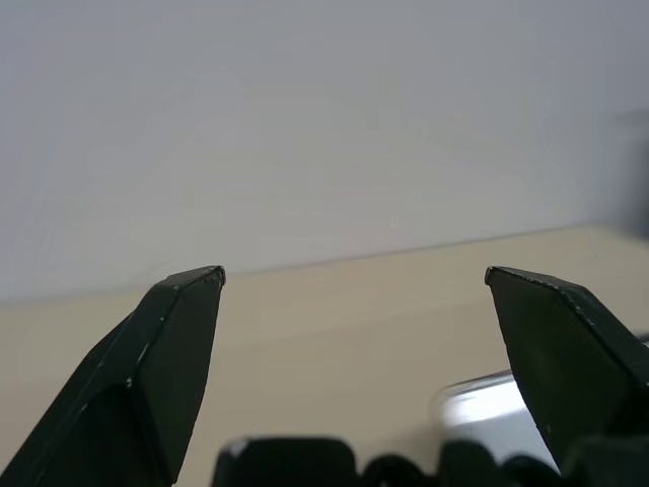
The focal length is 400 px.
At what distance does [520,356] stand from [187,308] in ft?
0.23

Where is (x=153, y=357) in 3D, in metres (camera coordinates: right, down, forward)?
(-0.027, 0.018, 0.063)

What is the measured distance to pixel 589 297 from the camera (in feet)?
0.24

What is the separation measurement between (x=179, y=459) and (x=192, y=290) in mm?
31

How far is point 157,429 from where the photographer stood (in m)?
0.06

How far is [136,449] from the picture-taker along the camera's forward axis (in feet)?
0.21

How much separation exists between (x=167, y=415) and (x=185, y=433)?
0.033ft

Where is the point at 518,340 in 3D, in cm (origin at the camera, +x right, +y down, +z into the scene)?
(4.3, 2.1, 8.8)

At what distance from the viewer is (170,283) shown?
3.12 inches

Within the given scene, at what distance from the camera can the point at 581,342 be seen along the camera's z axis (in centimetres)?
6.7

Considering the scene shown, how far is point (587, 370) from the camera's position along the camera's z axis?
6.6 centimetres

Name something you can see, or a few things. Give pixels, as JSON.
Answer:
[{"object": "board", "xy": [476, 406]}]

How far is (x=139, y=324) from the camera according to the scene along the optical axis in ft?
0.22

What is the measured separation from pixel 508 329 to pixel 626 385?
34 mm

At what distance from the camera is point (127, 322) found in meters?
0.07
